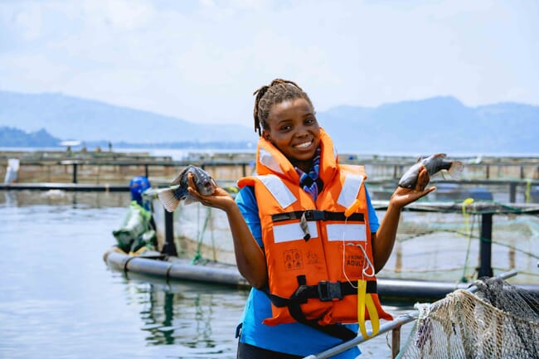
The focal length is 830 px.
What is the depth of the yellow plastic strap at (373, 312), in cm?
310.2
